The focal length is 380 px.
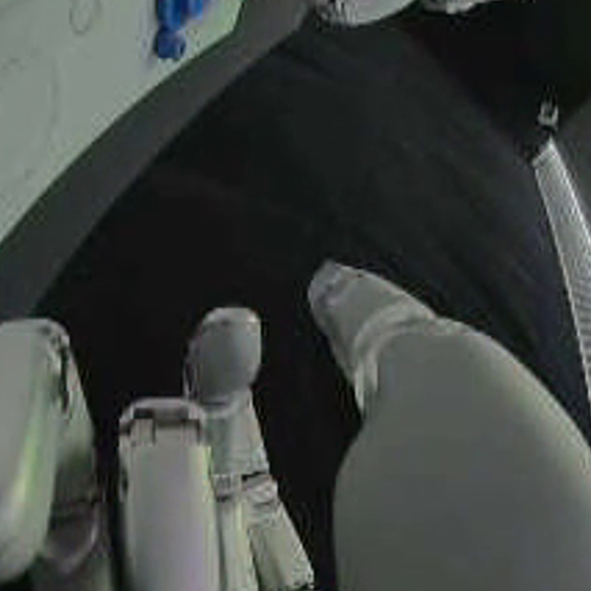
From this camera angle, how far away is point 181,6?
0.806 feet

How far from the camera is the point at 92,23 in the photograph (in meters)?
0.182

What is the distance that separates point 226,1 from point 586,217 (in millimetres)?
2914

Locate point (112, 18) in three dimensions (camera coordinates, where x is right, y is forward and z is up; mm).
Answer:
(-110, 195, 138)

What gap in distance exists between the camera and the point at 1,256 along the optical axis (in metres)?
0.198

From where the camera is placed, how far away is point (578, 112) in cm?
268.8

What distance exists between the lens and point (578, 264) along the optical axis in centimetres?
219.8

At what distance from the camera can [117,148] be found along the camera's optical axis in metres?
0.306

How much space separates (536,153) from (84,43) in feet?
12.908

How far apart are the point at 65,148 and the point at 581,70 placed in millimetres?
3789

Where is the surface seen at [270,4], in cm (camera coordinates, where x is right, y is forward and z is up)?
(-4.0, 49.5, 34.0)

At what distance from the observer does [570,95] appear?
8.805 feet

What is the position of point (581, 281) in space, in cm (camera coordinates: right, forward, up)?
(195.7, 212.7, 16.6)

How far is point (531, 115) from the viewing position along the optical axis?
292.6 centimetres

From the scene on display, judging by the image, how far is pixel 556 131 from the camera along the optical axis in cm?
293.8

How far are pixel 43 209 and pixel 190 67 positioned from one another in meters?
0.202
